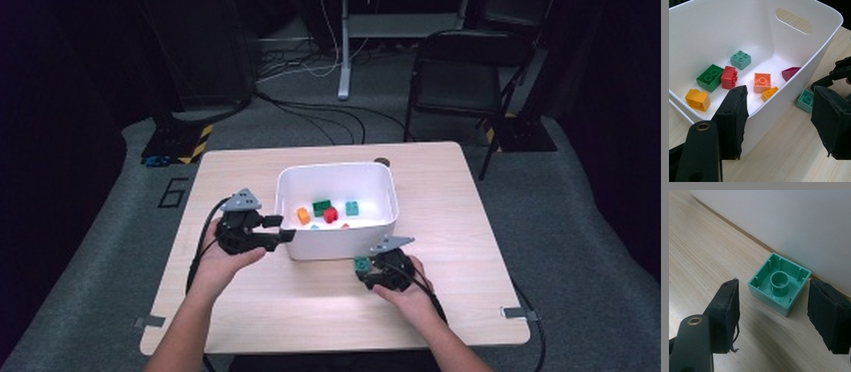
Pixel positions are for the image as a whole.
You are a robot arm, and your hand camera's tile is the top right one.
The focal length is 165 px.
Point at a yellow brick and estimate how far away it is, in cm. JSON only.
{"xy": [698, 99], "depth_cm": 26.5}
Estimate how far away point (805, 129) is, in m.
0.295
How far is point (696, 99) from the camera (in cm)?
26.4
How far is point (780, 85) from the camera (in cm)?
34.2
